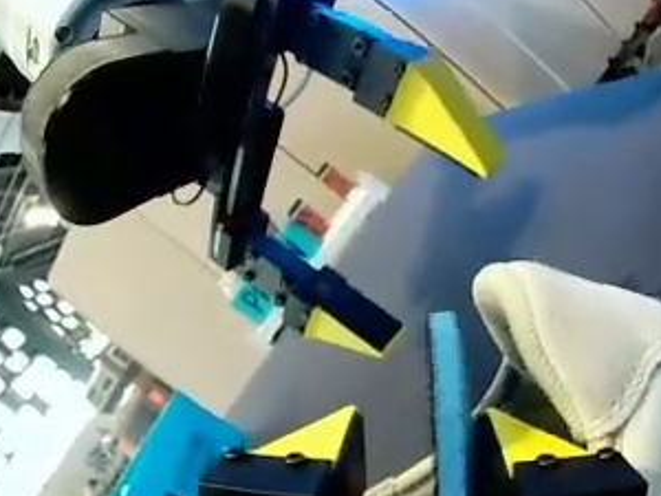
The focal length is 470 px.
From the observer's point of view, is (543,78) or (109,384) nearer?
(543,78)

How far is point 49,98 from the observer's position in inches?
5.22

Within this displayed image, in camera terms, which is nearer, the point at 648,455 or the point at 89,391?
the point at 648,455

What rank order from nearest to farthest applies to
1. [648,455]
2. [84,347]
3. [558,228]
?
[648,455] → [558,228] → [84,347]

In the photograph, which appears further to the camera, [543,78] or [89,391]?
[89,391]

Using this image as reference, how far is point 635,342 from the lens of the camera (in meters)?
0.08

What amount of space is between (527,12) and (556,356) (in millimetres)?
2373

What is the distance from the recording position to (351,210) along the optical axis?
1782mm

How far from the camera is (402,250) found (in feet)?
2.09

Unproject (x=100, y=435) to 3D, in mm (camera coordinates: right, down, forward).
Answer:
(-2410, 1854, 4047)

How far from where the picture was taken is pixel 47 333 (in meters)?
4.41

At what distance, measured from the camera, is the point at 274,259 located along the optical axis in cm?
20.7

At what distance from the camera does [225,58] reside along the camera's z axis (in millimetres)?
160

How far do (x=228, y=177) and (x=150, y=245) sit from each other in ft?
7.86

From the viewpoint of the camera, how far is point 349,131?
2.02 meters

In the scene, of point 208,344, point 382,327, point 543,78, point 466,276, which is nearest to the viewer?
point 382,327

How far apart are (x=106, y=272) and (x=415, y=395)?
2.48 metres

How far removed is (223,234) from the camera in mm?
212

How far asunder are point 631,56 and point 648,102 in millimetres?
2248

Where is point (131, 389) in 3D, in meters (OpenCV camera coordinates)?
(-1.901, 1.288, 3.934)

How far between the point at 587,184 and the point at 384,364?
0.823 ft

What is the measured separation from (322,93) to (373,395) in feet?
5.77

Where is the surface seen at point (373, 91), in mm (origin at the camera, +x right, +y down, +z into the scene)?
(12, -47, 135)
